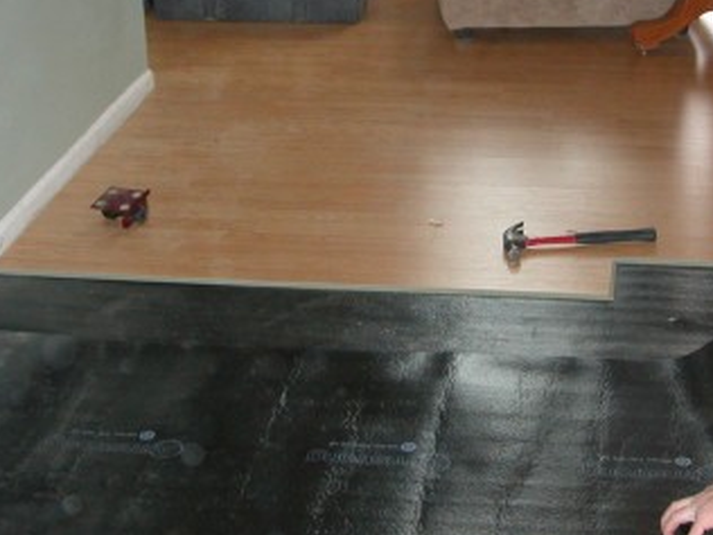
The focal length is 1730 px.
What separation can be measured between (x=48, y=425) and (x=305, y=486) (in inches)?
21.5

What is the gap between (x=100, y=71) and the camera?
4.75 meters

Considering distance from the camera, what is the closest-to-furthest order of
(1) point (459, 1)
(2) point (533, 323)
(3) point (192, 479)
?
(3) point (192, 479) → (2) point (533, 323) → (1) point (459, 1)

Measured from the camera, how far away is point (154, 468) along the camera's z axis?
3.11 metres

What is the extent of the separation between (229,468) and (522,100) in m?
2.22

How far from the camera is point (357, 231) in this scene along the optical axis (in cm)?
412

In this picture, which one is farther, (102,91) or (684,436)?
(102,91)

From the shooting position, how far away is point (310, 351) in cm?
353

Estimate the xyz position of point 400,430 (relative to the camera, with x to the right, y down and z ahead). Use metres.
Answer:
(0.08, 0.30, 3.22)

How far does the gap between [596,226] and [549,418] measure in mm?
978

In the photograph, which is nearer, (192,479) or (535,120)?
(192,479)

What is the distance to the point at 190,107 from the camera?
5.04 m

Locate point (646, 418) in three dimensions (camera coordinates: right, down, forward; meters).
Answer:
(0.54, 0.28, 3.22)

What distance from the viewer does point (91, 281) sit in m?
3.89

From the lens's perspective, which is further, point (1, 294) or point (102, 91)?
point (102, 91)

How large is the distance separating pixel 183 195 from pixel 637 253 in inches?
46.3

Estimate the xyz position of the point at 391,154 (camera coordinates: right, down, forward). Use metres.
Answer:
(0.09, -0.30, 4.62)

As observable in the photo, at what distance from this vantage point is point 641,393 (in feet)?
10.9

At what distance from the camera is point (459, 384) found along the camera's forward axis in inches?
133

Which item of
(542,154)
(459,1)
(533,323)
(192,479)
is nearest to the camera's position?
(192,479)

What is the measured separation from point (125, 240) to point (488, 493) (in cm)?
143

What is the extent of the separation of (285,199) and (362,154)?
38cm

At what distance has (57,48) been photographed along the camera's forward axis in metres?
4.40
